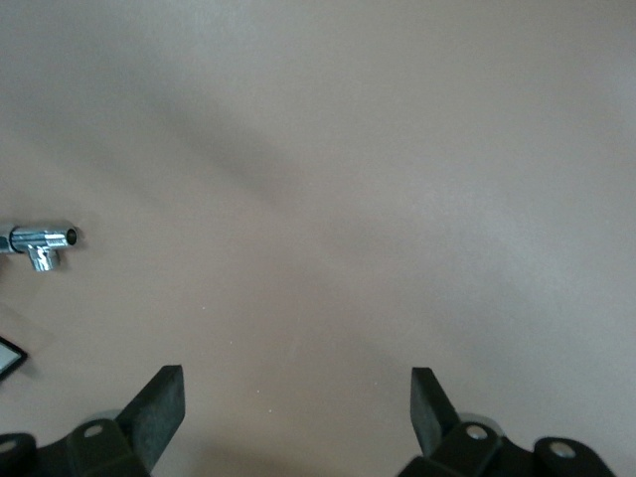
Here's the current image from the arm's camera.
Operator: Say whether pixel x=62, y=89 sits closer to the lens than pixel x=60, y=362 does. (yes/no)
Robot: Yes
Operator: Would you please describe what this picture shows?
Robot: Two black gripper fingers reach in from the bottom over a plain beige-grey surface, with a shiny metal fitting and the corner of a dark-edged object at the left edge.
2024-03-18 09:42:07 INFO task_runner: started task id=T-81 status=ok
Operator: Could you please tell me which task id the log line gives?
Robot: The task id is T-81.
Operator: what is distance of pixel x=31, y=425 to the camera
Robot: 395 millimetres or so.
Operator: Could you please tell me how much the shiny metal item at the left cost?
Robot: I'm sorry, but the photo can't show what it cost.
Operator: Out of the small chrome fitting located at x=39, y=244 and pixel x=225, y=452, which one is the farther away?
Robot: Farther: pixel x=225, y=452
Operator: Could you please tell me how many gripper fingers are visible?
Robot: Two gripper fingers.
